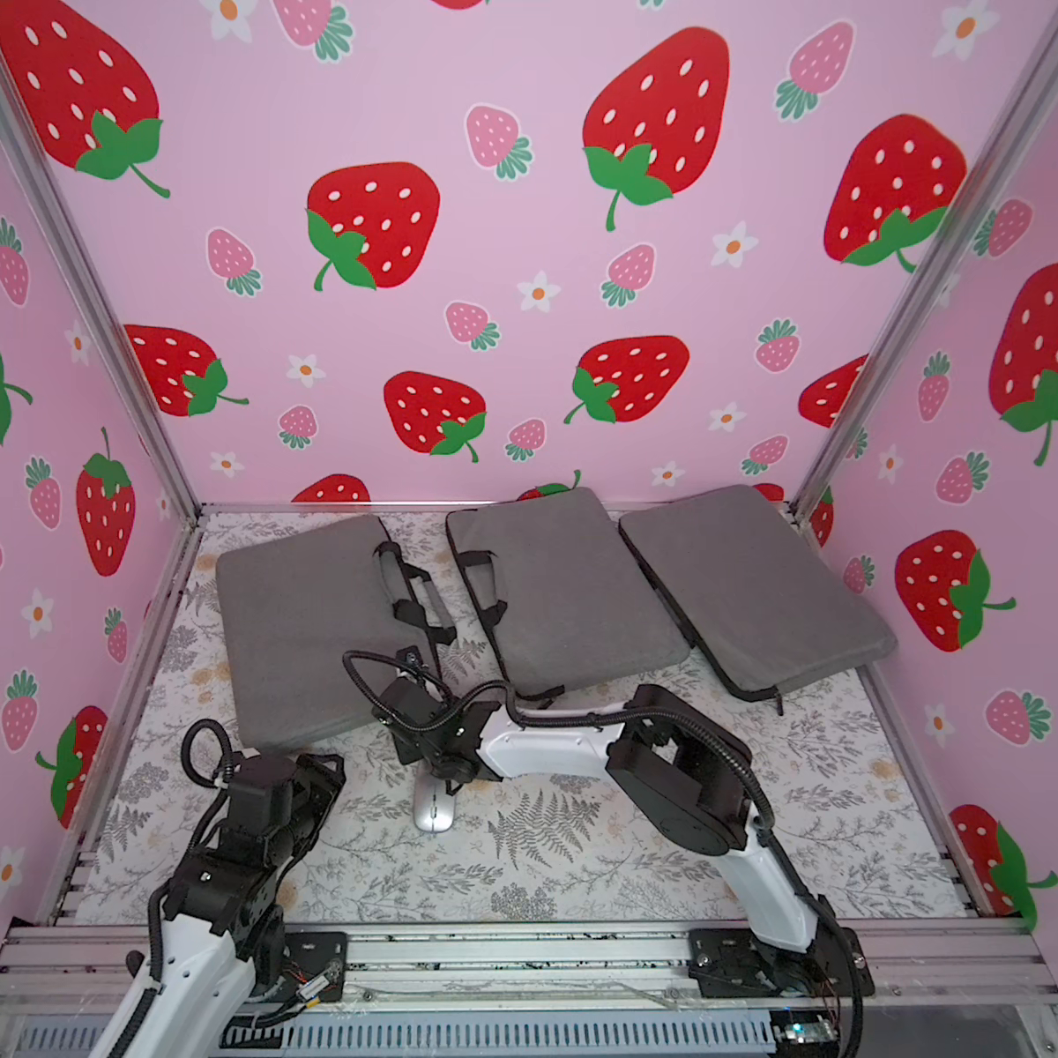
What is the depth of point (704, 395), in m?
1.09
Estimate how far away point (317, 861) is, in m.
0.83
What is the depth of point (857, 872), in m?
0.82
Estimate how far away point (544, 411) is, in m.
1.12
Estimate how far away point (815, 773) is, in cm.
91.1
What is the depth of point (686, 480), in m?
1.24
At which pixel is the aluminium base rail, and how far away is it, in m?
(912, 980), 0.739 m
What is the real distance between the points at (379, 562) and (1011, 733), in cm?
89.0
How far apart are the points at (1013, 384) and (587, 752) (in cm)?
73.0
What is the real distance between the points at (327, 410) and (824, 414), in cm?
86.4
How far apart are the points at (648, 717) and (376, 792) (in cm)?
47.3
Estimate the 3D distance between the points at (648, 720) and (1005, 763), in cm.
56.7
